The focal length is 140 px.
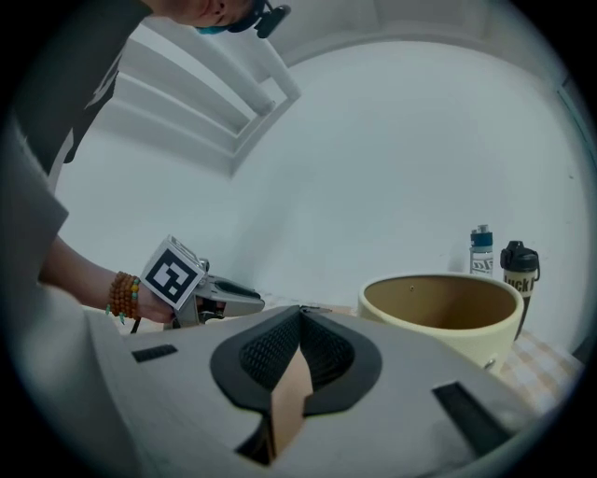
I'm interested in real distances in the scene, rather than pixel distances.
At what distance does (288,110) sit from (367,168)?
0.611m

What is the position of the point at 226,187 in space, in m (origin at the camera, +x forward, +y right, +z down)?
(0.818, -0.473, -0.321)

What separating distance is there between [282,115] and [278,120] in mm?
44

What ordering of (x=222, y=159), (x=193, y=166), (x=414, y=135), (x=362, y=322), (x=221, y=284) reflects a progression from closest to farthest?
(x=362, y=322), (x=221, y=284), (x=414, y=135), (x=193, y=166), (x=222, y=159)

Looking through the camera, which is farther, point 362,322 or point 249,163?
point 249,163

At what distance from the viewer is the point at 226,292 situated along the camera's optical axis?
203 mm

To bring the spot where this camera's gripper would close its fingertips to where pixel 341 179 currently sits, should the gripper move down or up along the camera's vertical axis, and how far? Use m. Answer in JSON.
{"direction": "up", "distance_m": 0.280}

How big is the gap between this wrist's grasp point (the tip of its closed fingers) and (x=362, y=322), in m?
0.055

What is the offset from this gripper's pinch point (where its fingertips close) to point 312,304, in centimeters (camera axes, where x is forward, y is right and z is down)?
(41.8, 6.0, 21.6)

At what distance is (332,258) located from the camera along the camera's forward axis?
523 mm

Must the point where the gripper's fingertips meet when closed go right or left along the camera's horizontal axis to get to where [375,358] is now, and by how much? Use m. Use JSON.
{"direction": "right", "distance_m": 0.039}

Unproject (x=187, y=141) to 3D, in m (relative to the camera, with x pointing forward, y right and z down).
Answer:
(0.572, -0.633, -0.538)

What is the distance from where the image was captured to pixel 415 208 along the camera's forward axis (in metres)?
0.401

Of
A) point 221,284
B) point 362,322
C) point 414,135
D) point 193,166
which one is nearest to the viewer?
point 362,322

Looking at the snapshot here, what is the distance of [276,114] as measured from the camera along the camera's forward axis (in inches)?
27.67

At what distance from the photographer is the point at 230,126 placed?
804 millimetres

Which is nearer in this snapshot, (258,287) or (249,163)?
(258,287)

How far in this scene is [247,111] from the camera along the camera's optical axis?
755mm

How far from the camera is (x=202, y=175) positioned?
68.0 centimetres

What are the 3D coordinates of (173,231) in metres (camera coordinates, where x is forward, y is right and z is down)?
(0.546, -0.613, -0.029)

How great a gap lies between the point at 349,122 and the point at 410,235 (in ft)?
1.782

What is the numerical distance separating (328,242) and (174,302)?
1.597 feet

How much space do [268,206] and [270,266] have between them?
29.0 cm

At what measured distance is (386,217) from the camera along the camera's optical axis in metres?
0.445

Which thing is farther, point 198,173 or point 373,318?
point 198,173

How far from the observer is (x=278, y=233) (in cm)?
63.9

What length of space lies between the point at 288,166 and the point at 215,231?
0.548 meters
